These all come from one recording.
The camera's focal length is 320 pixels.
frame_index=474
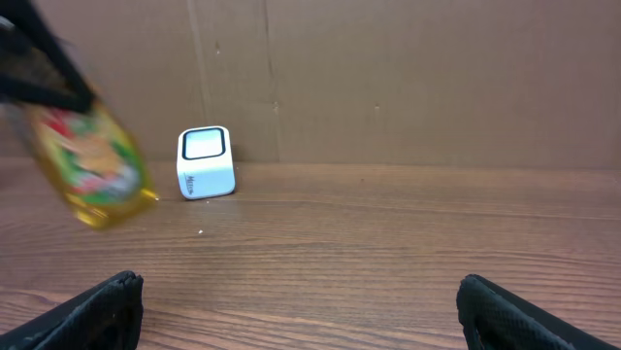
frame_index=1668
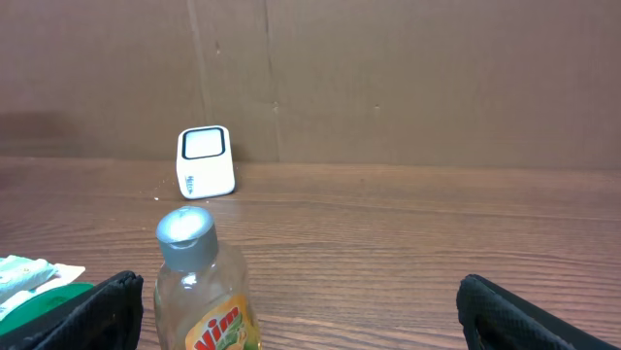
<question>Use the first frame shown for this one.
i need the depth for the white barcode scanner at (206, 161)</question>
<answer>0.513 m.</answer>
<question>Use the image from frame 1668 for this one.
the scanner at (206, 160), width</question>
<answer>0.090 m.</answer>
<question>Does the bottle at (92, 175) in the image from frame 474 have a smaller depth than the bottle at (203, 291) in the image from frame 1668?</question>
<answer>No.</answer>
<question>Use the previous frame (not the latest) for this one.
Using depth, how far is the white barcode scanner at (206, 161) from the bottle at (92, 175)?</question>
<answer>0.292 m.</answer>
